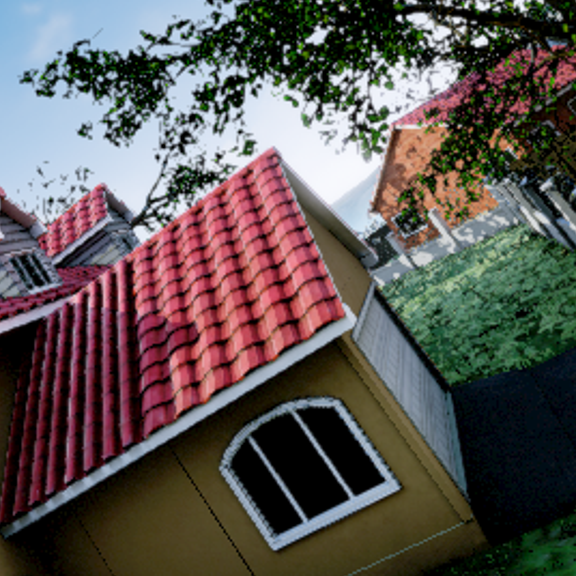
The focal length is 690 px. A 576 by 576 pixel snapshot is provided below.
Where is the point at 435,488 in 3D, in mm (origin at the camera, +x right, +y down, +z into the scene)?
(1714, 2502, 9552)

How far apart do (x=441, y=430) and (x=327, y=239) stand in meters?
3.81

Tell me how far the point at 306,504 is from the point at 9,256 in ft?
28.8

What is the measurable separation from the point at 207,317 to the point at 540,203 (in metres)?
14.1

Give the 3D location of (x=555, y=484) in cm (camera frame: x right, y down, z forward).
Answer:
(315, 241, 978)

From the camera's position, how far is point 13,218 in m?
15.6

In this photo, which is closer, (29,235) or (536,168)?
(29,235)

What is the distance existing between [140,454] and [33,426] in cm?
277

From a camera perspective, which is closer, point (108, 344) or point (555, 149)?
point (108, 344)

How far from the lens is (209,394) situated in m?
9.22

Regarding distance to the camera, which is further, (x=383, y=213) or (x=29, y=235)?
(x=383, y=213)

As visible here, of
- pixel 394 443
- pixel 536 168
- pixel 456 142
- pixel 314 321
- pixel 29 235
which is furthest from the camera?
pixel 536 168

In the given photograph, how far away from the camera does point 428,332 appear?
2268cm

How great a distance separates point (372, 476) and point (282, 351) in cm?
204

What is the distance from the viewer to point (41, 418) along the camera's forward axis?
11.1 meters

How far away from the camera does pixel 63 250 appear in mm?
20184

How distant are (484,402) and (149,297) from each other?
624cm

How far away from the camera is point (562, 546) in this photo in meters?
8.80

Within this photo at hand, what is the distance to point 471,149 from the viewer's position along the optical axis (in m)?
19.0

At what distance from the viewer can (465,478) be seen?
10.7 m

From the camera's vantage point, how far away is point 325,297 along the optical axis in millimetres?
9109

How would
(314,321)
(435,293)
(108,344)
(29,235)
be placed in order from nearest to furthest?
1. (314,321)
2. (108,344)
3. (29,235)
4. (435,293)

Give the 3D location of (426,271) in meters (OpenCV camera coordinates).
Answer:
(6.15, -0.86, 35.11)
